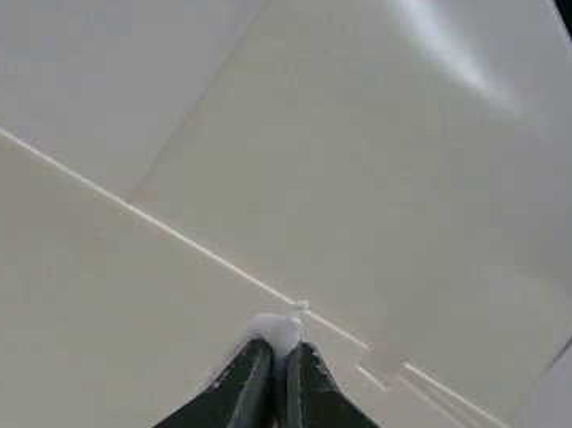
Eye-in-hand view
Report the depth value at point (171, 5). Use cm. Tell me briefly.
About 70.3 cm from the camera.

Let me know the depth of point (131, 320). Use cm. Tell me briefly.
80.0 cm or so.

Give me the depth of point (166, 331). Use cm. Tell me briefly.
Looks like 83.7 cm.

